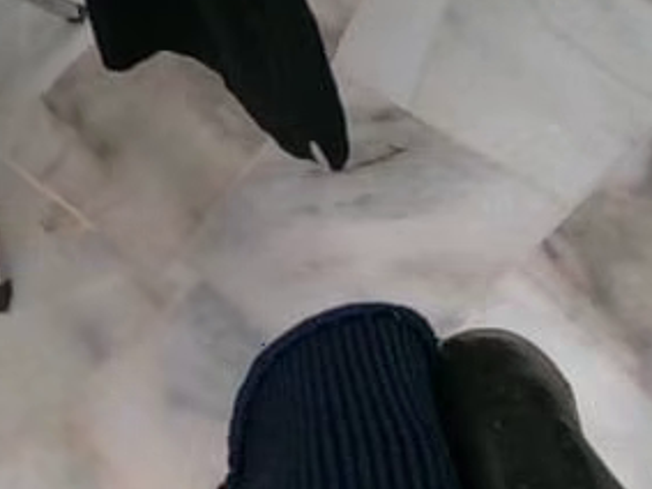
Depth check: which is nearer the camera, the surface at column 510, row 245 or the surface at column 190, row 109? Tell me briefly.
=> The surface at column 510, row 245, it seems.
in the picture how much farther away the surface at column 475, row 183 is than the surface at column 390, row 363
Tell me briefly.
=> I'd say 37.8 in.
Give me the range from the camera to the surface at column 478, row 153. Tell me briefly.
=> About 42.0 in from the camera.
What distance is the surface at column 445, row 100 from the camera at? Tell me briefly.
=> It's roughly 43.8 in from the lens.
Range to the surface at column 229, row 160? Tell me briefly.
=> It's roughly 43.2 in from the lens.
